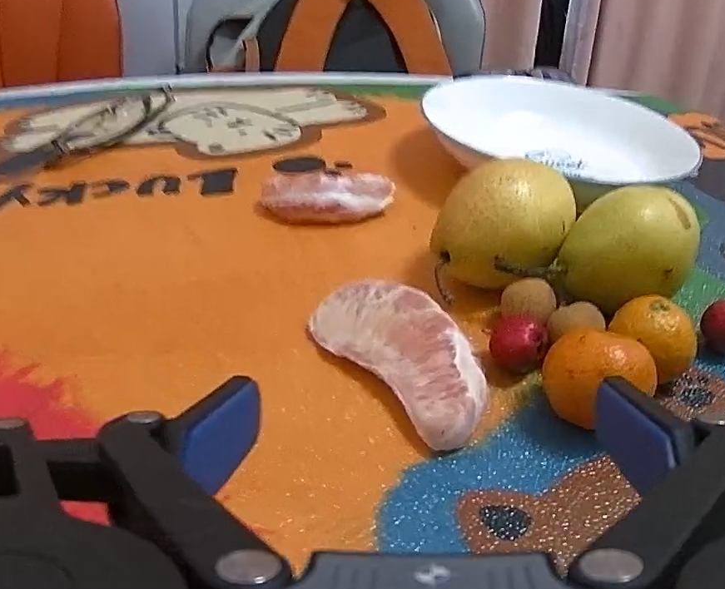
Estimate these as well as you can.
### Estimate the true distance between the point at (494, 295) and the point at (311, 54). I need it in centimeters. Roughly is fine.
61

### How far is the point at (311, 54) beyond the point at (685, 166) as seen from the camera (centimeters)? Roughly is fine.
42

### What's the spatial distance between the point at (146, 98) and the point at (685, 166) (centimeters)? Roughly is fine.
44

